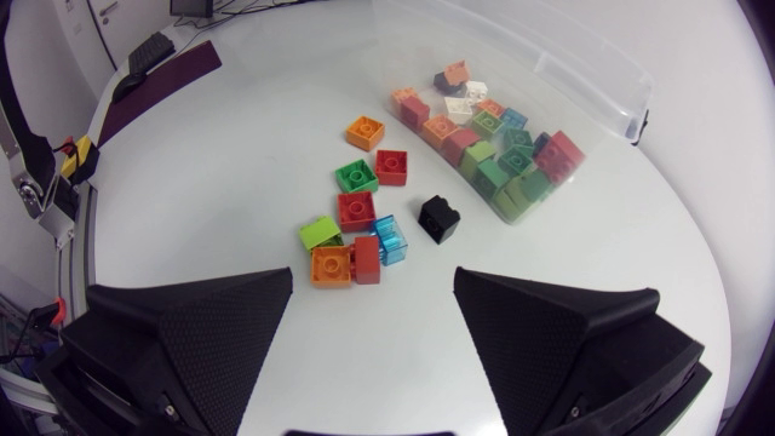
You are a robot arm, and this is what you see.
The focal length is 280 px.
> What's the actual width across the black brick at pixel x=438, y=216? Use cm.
3.6
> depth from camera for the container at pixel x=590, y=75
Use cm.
21.0
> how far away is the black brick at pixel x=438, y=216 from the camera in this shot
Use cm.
23.2
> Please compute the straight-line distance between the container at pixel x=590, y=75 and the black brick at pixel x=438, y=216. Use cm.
23.8
